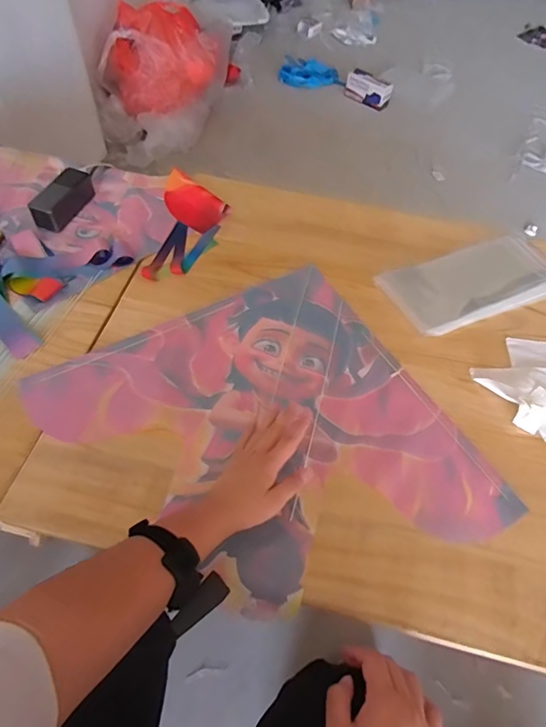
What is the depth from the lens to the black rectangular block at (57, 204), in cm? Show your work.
Edge pixels: (89, 173), (36, 226)
Actual span across the view ≈ 14.8 cm
Span in the image = √((89 − 36)² + (226 − 173)²) = 75 px
Focal length ≈ 470 px
Distance from the camera = focal length × actual span ÷ span in the image = 470 × 14.8 ÷ 75 = 92.7 cm
